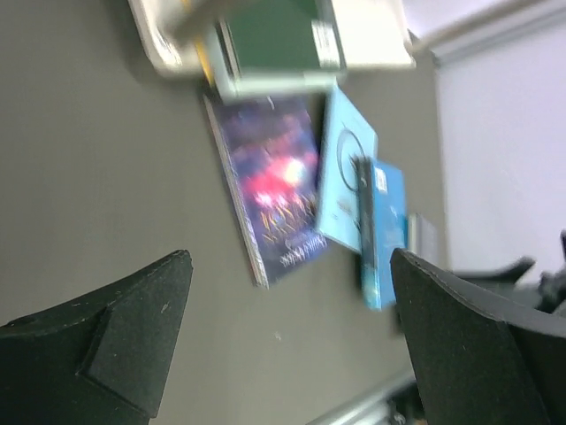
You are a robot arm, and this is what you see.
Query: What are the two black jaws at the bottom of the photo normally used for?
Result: They are used to grip and pick up objects.
Query: The gripper tips — how far from the starry book at 274,189?
Result: 26 centimetres
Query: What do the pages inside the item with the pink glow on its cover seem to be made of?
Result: Paper
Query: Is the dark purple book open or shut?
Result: The dark purple book is shut.
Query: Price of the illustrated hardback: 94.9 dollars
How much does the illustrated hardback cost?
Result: The illustrated hardback costs 94.9 dollars.
